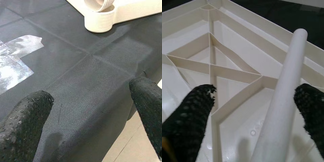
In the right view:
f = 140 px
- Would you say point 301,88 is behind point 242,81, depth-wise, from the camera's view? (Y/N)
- N
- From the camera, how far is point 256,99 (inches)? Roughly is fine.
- 8 in from the camera.
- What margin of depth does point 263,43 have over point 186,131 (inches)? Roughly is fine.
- About 7 in further away.
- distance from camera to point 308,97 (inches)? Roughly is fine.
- I'd estimate 3 in.
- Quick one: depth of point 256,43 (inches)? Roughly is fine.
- It's 10 in away.
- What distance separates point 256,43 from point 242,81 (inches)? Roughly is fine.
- It comes to 3 in.
